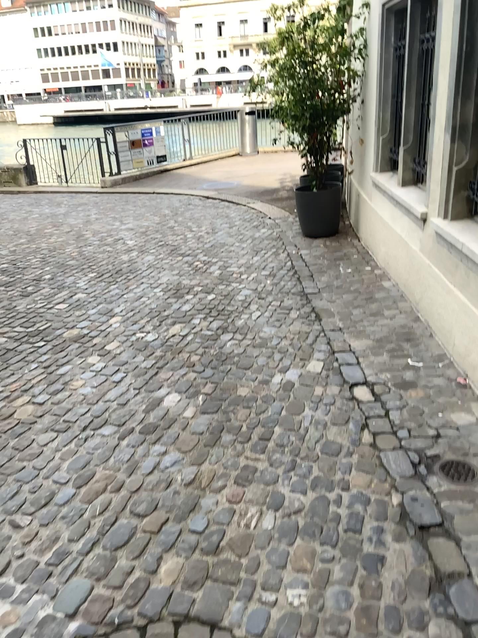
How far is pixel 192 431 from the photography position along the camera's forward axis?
253 centimetres

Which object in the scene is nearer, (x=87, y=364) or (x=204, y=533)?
(x=204, y=533)

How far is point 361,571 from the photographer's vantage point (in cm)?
173

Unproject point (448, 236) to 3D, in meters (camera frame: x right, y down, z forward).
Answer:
(1.22, -0.44, 3.07)

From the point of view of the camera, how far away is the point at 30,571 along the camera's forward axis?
180 centimetres

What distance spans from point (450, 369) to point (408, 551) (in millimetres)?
1369

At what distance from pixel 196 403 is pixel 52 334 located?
1.44 metres

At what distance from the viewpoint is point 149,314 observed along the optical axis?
3912 millimetres

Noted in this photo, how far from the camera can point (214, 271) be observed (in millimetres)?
4781

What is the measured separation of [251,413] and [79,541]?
3.36 ft

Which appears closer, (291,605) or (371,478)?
(291,605)

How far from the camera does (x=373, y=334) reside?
11.2ft

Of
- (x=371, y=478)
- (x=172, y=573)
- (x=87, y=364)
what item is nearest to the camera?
(x=172, y=573)

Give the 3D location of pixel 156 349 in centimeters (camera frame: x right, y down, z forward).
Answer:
(-52, 23, 337)

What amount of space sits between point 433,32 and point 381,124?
1185mm

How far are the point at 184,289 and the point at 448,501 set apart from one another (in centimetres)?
283

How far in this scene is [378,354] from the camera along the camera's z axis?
3.17 metres

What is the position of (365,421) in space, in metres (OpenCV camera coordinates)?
(0.61, 0.52, 2.54)

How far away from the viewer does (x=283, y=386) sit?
113 inches

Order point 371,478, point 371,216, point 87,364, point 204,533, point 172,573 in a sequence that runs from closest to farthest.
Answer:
1. point 172,573
2. point 204,533
3. point 371,478
4. point 87,364
5. point 371,216

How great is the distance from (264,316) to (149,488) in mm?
1853

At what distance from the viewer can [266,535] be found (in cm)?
189

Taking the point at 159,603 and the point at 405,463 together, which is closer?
the point at 159,603
